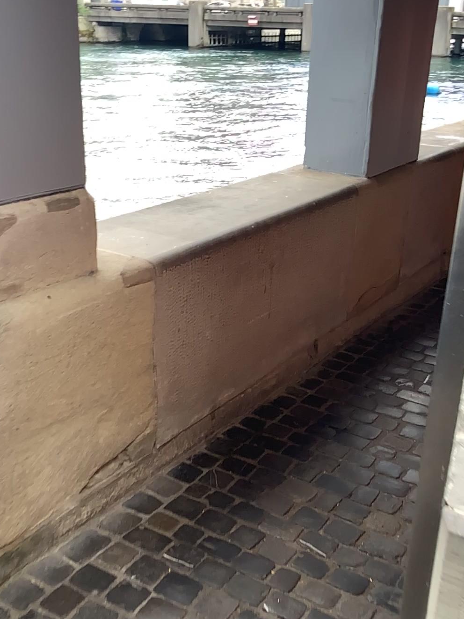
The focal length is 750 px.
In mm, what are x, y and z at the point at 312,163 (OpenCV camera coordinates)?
(352, -640, 3287)

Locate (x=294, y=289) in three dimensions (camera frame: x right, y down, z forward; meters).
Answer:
(0.24, -0.08, 2.81)

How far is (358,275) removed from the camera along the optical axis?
3.29 meters

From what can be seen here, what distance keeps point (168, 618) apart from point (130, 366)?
0.69 metres

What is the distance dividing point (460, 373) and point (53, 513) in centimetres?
138

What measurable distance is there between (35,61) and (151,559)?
1.25 metres

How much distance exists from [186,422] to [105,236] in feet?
2.13

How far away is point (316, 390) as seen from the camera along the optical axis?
288 cm

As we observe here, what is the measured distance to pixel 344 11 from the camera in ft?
9.92

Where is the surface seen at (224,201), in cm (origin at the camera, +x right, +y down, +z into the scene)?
(-3, -39, 271)

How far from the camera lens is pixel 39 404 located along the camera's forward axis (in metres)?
1.83

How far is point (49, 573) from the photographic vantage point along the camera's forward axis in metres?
1.86

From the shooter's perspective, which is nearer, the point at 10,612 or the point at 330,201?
the point at 10,612

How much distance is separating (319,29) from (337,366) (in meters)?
1.37

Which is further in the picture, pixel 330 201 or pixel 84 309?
pixel 330 201

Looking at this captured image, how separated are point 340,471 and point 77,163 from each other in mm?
1234

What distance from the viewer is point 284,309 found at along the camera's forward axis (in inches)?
109

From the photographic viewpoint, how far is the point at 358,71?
310 cm

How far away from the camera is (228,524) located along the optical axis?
6.79 ft

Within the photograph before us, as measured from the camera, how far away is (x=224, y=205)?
267 cm
